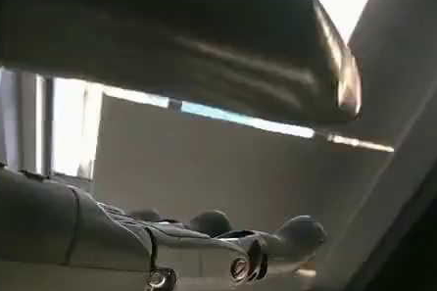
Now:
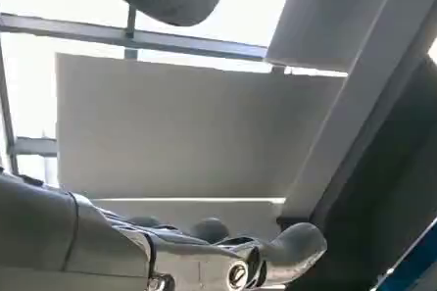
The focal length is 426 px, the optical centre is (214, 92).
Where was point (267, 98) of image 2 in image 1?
[307, 159]
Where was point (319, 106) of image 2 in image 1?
[361, 176]
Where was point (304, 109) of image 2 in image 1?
[344, 180]
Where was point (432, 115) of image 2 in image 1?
out of view
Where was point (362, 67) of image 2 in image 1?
[408, 145]
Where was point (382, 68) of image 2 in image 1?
[431, 147]
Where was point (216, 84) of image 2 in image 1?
[255, 144]
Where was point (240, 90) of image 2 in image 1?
[279, 153]
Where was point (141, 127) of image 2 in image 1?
[175, 178]
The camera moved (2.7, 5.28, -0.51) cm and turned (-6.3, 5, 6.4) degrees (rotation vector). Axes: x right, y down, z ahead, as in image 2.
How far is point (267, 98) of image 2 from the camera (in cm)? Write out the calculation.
Same point in image 1: (307, 159)
Lens distortion: small
With the camera's turn undone = (307, 159) rotated by (6.3, -5, -6.4) degrees = (272, 103)
Shift in x = 272 - 267 = 5 px, too small to triangulate
Depth by eye ≈ 225.9 cm
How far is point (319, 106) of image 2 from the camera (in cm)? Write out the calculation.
Same point in image 1: (361, 176)
Lens distortion: small
With the camera's turn undone = (361, 176) rotated by (6.3, -5, -6.4) degrees = (324, 113)
Shift in y = 113 - 106 = 7 px, too small to triangulate
Depth by eye ≈ 229.4 cm
